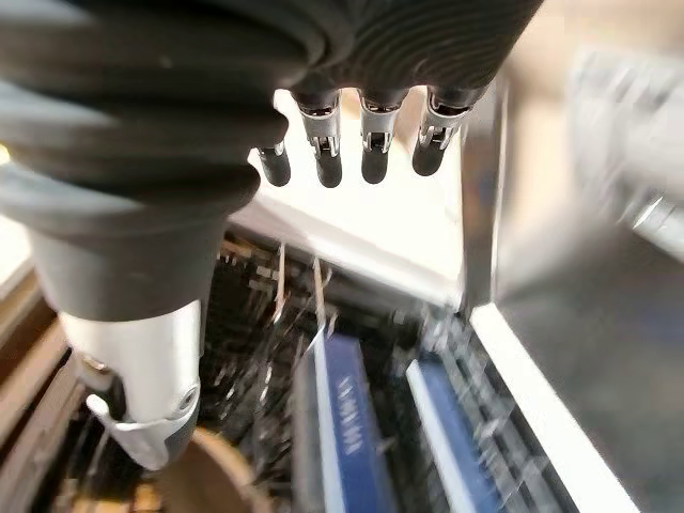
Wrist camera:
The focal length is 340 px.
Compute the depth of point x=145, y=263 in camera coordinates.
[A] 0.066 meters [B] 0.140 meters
[A]
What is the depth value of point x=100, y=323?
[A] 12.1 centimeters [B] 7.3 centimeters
[B]
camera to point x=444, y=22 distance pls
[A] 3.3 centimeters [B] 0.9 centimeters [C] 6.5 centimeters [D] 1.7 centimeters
[C]
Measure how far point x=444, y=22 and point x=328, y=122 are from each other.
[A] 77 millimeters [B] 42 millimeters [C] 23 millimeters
[A]
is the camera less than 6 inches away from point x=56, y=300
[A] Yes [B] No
[A]
